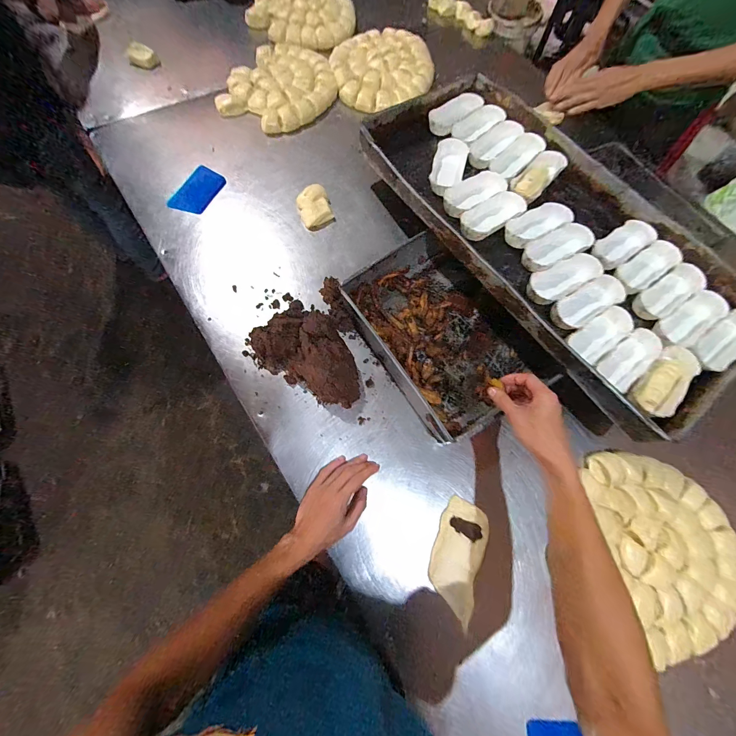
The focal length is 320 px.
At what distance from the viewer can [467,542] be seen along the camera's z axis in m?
0.527

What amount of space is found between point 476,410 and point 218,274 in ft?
1.907

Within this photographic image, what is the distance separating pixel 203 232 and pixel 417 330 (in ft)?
1.661

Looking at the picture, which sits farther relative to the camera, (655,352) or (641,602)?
(655,352)

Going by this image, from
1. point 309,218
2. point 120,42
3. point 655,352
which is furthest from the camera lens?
point 120,42

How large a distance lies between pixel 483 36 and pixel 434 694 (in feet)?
5.474

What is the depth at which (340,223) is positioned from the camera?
744mm

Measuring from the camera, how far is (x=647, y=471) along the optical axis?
0.584 m

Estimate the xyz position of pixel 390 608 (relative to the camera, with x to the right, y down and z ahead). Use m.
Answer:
(0.034, 0.363, 0.486)

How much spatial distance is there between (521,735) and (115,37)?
1.809 m

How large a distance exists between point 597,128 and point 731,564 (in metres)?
1.063

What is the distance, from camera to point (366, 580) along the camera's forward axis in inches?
19.60

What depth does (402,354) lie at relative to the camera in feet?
2.047

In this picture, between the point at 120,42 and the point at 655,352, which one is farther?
the point at 120,42

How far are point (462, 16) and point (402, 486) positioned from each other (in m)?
1.487

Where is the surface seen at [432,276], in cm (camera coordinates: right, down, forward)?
(14.1, -20.0, 70.6)

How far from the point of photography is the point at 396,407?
60.2 cm

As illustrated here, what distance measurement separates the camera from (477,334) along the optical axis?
26.34 inches

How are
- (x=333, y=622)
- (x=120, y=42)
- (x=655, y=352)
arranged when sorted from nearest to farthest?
(x=333, y=622), (x=655, y=352), (x=120, y=42)

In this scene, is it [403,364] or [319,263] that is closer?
[403,364]

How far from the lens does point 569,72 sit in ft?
2.843

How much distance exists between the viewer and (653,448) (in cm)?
74.8

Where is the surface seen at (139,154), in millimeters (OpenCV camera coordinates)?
(-551, -516, 777)
